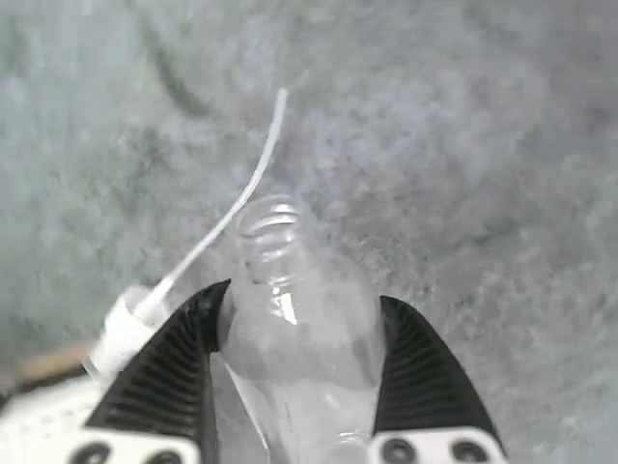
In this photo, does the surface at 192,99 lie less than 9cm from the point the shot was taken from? no
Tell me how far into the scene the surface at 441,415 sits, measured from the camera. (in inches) 3.3in
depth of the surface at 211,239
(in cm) 19.3cm
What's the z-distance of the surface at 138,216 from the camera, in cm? 18.8cm
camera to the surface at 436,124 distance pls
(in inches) 7.1in
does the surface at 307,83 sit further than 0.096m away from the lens yes
